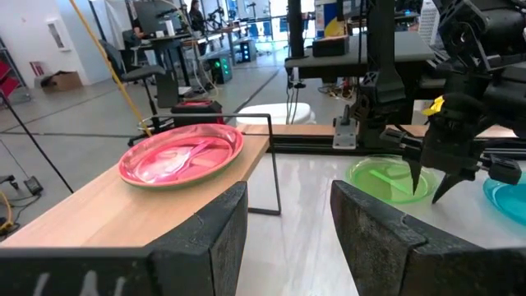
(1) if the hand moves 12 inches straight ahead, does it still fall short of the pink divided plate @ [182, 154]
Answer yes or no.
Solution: no
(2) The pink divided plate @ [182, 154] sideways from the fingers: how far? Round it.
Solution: left: 5 inches
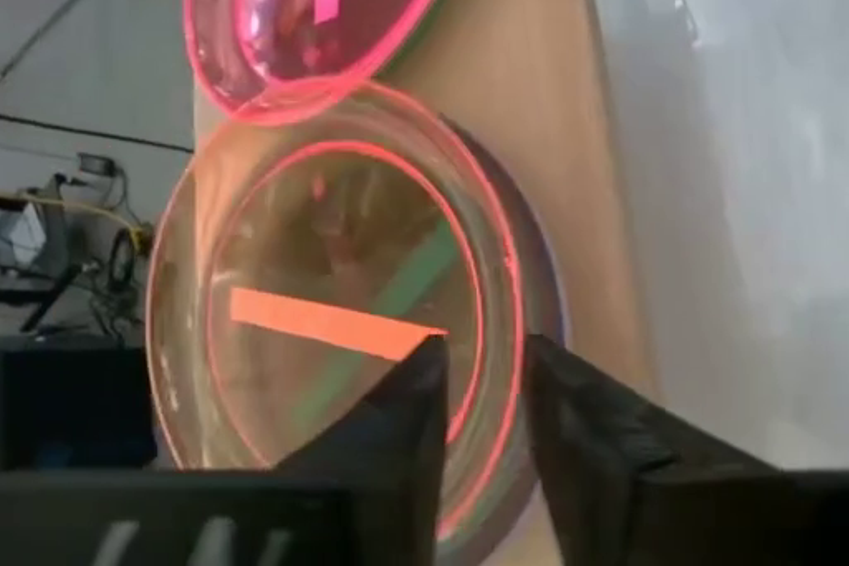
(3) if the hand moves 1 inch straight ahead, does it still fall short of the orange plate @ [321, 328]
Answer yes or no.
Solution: yes
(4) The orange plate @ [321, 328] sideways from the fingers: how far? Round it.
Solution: left: 2 inches
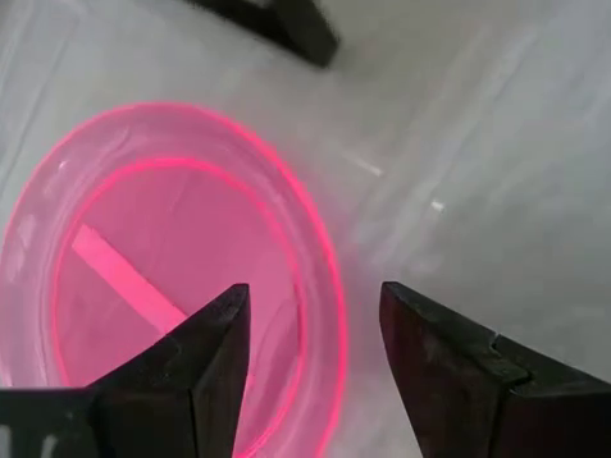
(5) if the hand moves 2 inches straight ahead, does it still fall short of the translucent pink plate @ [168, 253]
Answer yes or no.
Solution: yes
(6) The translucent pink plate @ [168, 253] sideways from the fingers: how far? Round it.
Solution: left: 2 inches
